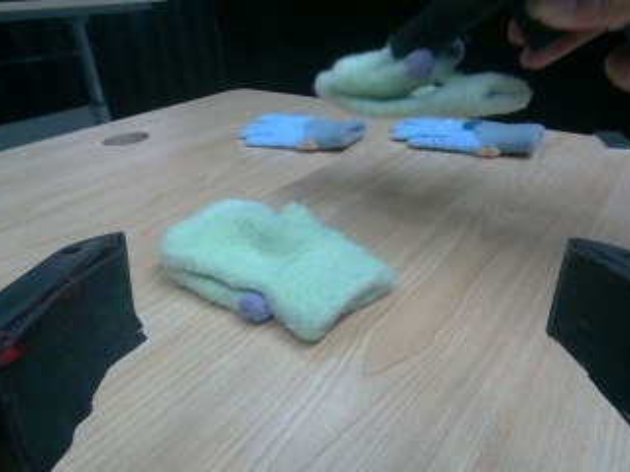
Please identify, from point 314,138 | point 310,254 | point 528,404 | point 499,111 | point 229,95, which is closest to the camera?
point 528,404

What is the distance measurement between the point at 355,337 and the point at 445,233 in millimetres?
109

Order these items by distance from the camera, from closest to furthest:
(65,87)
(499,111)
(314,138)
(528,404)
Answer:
(528,404), (499,111), (314,138), (65,87)

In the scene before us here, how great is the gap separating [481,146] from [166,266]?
0.287 meters

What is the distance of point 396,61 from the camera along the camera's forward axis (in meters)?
0.249

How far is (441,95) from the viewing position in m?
0.247

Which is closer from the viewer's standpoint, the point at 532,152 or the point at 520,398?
the point at 520,398

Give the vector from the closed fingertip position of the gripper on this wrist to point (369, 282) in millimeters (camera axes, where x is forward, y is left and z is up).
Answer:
(83, -19, -14)

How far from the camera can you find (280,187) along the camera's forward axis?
332mm

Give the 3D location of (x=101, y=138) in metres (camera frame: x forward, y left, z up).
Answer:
(0.468, 0.239, 0.109)

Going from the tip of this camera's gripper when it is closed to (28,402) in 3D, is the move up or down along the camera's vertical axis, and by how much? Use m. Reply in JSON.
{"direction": "down", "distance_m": 0.016}

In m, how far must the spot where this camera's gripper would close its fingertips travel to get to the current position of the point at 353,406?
0.071

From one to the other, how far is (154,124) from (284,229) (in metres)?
0.357

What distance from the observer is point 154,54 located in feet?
5.734

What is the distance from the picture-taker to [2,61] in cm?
142.3

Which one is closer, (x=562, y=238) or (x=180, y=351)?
(x=180, y=351)

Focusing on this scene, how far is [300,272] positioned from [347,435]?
0.077 metres

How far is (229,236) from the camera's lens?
8.83 inches

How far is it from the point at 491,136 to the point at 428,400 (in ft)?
0.959

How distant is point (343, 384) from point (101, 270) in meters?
0.114

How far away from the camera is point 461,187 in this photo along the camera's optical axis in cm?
32.0

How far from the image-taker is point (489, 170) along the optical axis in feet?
1.143

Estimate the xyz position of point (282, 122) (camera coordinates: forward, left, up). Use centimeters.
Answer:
(44.7, 3.4, 11.8)

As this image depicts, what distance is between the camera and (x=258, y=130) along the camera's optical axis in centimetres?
43.9

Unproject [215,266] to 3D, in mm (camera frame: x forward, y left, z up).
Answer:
(208, 49, -15)

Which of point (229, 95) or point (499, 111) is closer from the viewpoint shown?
point (499, 111)

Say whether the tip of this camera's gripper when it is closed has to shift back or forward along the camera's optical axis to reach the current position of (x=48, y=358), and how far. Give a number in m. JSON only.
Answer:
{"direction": "back", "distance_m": 0.050}
